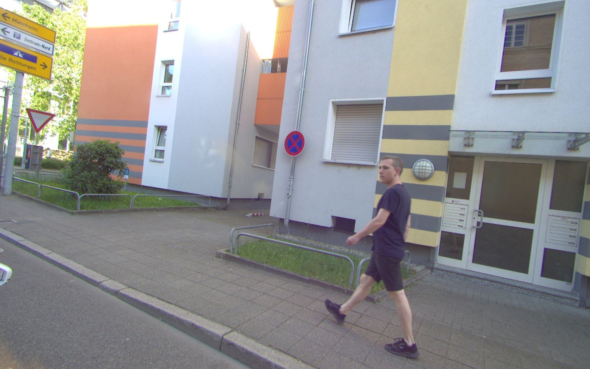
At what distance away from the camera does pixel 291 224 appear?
747cm

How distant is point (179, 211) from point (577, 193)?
1023cm

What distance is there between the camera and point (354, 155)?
22.6 ft

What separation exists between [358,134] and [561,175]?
12.0 ft

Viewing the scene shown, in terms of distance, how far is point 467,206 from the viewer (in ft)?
19.2

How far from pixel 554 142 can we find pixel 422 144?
2007mm

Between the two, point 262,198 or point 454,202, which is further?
point 262,198

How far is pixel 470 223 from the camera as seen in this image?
19.1 feet

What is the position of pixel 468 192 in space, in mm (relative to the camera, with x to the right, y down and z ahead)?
(3300, 5, 5802)

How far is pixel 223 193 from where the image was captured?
1193cm

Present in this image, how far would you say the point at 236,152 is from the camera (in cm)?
1241

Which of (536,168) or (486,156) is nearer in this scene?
(486,156)

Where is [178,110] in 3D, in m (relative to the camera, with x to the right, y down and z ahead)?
(-5.01, -3.38, 12.94)

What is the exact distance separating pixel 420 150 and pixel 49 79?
11.7m

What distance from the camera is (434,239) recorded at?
5711 millimetres

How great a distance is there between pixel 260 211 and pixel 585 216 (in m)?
11.1

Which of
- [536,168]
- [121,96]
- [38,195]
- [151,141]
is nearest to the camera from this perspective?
[536,168]

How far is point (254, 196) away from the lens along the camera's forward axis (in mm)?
14006

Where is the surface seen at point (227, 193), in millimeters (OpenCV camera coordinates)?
(-2761, 14, 12105)

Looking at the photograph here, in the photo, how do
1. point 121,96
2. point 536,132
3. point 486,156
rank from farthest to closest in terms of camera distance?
point 121,96, point 486,156, point 536,132

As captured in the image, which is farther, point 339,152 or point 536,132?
point 339,152

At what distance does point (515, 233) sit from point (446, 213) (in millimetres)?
1160

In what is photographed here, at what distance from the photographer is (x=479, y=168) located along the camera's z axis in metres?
5.79
